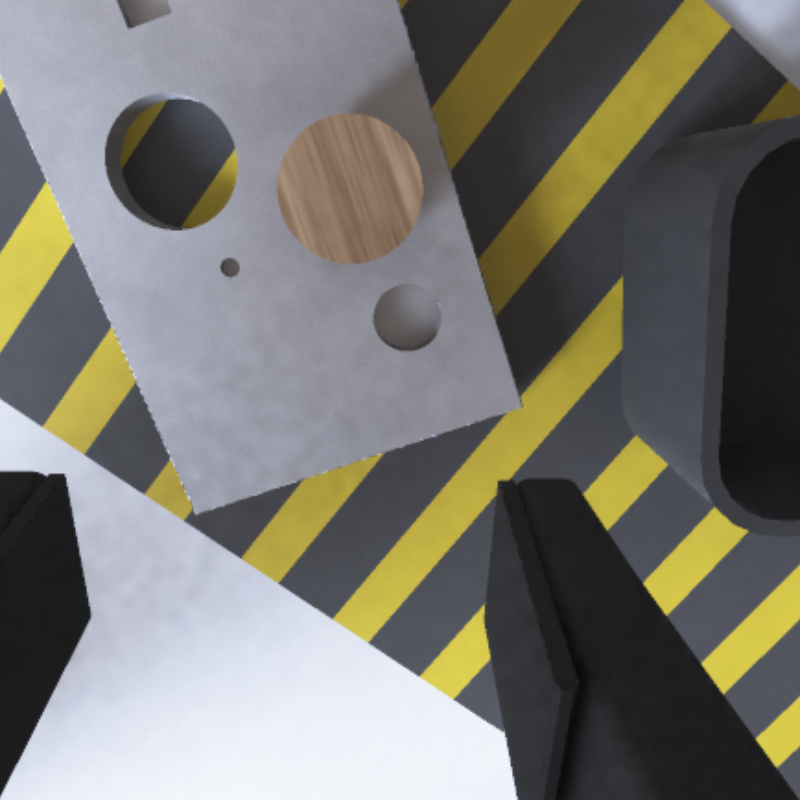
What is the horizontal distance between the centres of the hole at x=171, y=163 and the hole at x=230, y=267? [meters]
About 0.035 m.

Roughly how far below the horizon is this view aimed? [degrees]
About 74°.

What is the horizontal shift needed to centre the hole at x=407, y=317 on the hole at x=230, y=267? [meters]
About 0.057 m.

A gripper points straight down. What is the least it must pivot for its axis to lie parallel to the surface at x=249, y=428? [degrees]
About 90°.

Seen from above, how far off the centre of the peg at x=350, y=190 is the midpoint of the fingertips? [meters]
About 0.043 m.

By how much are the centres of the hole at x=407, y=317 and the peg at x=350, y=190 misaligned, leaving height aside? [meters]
About 0.042 m.

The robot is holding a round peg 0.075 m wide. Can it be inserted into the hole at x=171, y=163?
No.

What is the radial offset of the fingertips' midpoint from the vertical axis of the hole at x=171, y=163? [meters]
About 0.070 m.

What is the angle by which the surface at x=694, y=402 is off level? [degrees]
About 89°.

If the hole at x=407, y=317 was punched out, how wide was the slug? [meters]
About 0.022 m.

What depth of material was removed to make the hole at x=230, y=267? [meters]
About 0.003 m.

